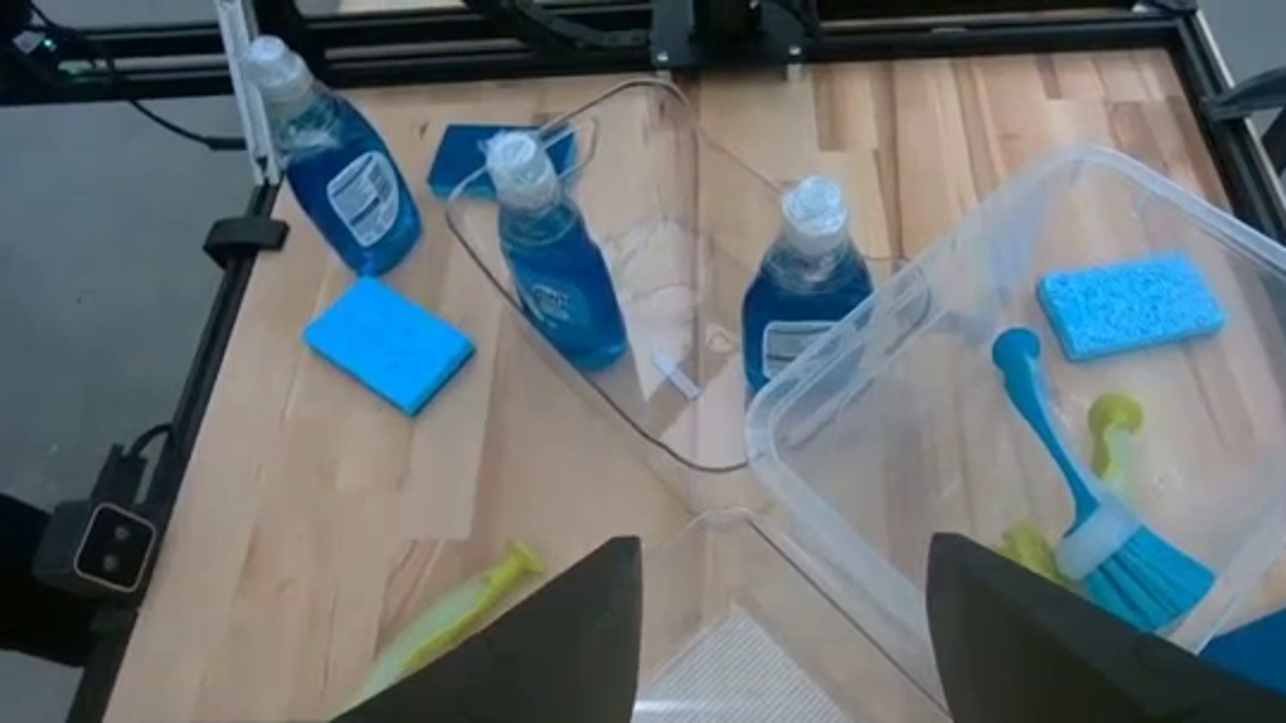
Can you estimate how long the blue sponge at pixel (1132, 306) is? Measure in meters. 0.11m or so.
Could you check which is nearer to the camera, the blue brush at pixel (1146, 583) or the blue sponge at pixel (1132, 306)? The closer one is the blue brush.
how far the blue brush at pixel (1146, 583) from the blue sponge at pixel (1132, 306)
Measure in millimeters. approx 294mm
